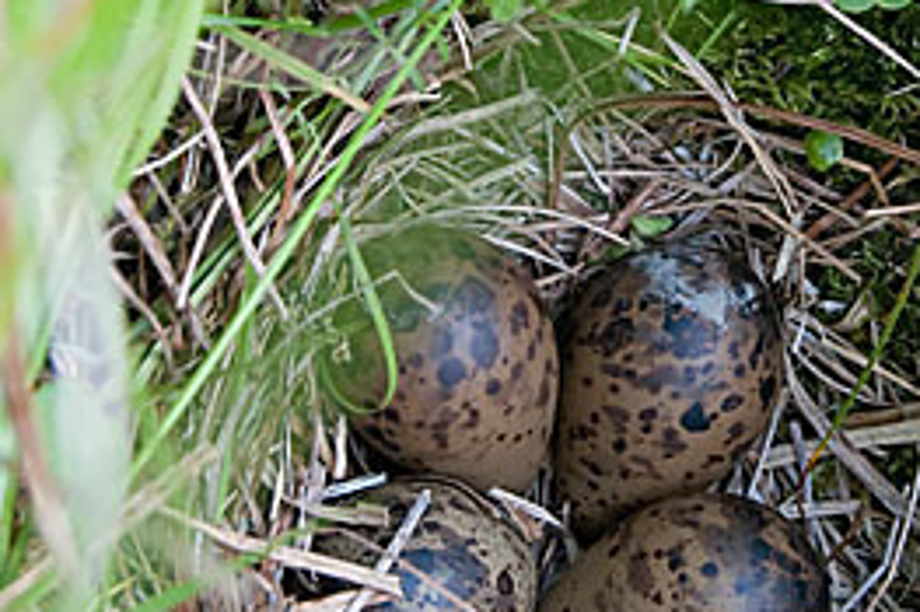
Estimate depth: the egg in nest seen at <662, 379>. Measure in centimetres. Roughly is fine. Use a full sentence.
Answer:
The distance between the lens and the egg in nest seen at <662, 379> is 35 centimetres.
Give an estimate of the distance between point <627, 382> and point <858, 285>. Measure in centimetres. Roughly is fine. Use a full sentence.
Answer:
The real-world distance between point <627, 382> and point <858, 285> is approximately 4 centimetres.
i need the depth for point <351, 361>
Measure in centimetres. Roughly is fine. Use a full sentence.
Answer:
The distance from the camera to point <351, 361> comes out to 34 centimetres.
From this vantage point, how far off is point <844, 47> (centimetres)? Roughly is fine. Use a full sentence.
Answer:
The estimated depth of point <844, 47> from the camera is 35 centimetres.
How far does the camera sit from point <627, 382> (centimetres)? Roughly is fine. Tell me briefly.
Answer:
Measured from the camera, point <627, 382> is 36 centimetres away.
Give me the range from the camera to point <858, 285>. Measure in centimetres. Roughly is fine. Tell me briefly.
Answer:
In camera coordinates, point <858, 285> has a depth of 37 centimetres.
